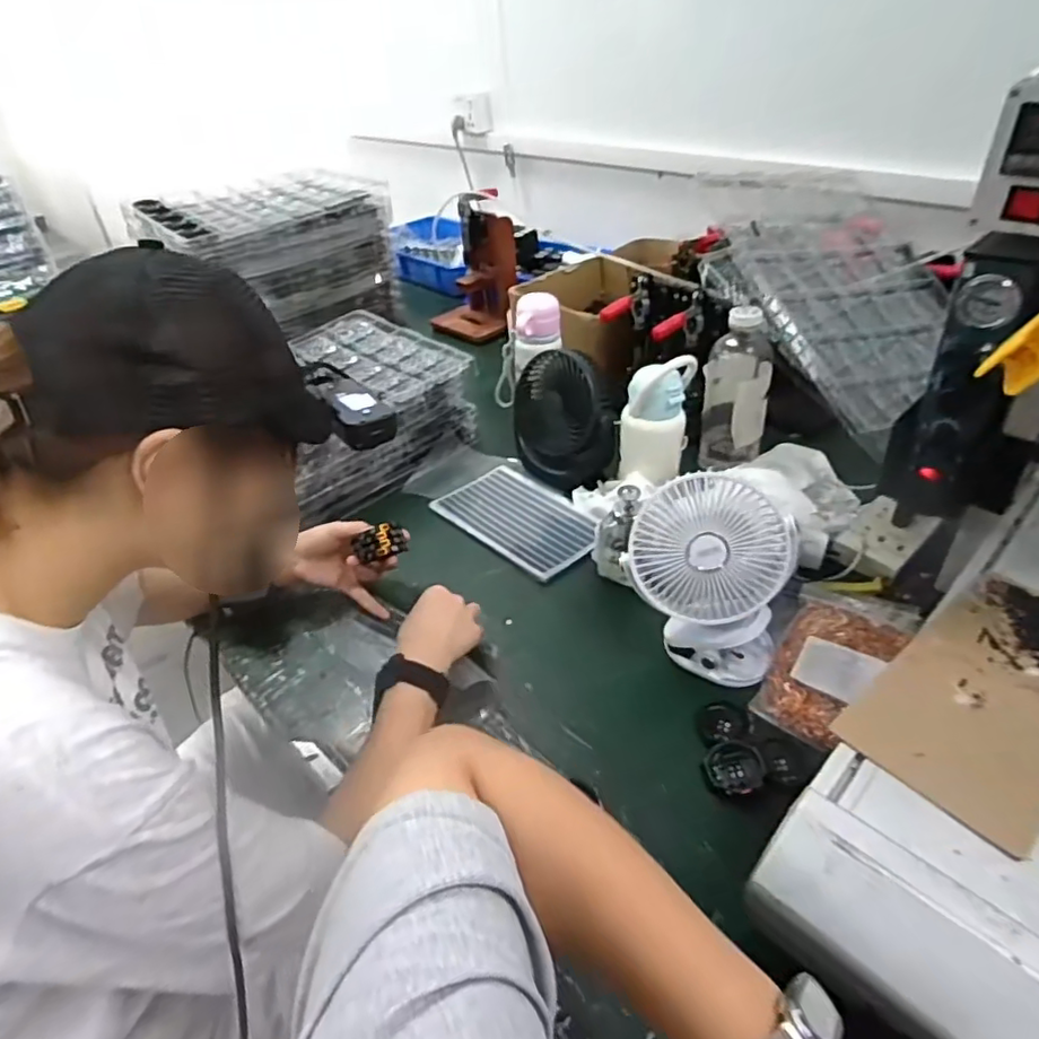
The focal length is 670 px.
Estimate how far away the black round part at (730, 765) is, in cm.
60.0
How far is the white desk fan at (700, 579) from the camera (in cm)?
66.4
